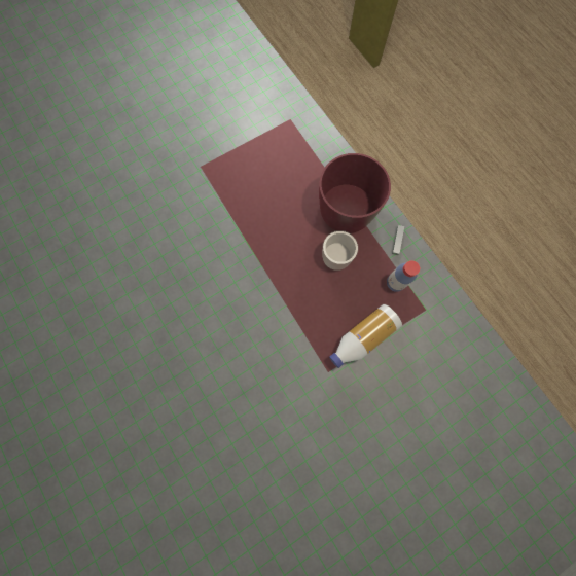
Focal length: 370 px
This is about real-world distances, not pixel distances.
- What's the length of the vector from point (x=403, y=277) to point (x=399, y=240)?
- 137 millimeters
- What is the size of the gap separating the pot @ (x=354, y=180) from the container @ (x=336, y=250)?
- 15 millimeters
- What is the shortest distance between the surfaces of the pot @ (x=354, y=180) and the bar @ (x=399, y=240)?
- 59 millimeters
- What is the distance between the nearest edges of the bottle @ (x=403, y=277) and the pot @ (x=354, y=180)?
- 115 millimeters
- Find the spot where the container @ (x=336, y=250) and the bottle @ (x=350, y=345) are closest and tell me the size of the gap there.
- 113 millimeters
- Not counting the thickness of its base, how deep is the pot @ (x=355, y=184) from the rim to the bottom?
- 107 millimeters
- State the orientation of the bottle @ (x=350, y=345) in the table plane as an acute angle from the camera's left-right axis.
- 38 degrees
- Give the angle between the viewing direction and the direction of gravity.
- 14 degrees
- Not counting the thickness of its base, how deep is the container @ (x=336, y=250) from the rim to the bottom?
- 51 millimeters
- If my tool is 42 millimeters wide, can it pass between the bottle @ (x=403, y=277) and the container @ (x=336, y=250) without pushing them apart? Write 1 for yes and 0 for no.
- 1
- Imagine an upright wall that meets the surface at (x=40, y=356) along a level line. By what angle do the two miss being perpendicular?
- 0 degrees
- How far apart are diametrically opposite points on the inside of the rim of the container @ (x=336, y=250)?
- 65 millimeters
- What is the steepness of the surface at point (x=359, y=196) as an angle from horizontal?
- 1 degree
